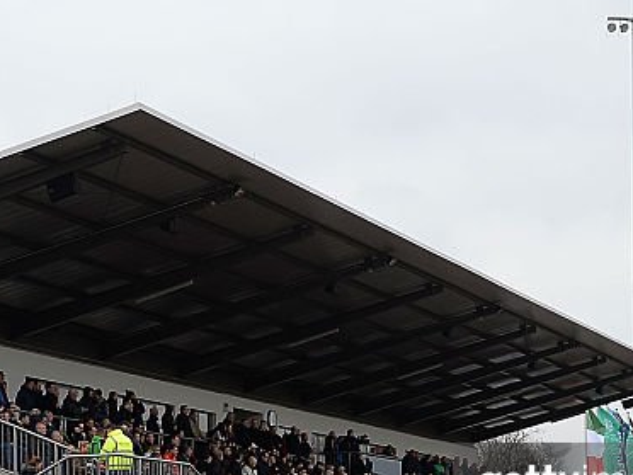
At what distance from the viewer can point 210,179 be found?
34347mm

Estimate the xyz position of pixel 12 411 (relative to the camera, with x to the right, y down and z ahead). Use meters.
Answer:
(-6.10, 3.48, 36.14)

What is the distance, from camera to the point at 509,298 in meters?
48.3

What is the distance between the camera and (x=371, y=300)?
46.5 metres

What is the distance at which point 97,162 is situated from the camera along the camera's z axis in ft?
104

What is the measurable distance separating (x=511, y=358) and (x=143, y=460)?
2357 cm

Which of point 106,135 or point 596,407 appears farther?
point 596,407

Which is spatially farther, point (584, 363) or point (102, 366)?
point (584, 363)

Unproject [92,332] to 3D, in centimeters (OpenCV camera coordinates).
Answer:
(-534, 227, 4303)

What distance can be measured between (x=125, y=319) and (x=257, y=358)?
7.60m

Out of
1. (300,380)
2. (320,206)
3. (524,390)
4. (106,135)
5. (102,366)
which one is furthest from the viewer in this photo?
(524,390)

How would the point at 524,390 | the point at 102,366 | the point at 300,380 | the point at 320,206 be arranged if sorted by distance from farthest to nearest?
the point at 524,390
the point at 300,380
the point at 102,366
the point at 320,206

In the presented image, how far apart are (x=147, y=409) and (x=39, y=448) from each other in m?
10.1

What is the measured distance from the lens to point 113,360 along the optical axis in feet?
145

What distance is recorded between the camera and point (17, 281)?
124ft

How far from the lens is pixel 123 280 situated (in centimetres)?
3987

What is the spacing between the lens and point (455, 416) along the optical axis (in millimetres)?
65864

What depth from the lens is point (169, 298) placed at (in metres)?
42.2

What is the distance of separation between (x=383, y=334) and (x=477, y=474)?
62.7 feet

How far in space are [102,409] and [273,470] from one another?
7.92 meters

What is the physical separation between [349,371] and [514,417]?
15.4 meters

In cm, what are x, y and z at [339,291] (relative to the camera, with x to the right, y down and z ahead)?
(57, 135, 4491)

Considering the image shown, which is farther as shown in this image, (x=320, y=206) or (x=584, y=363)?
(x=584, y=363)
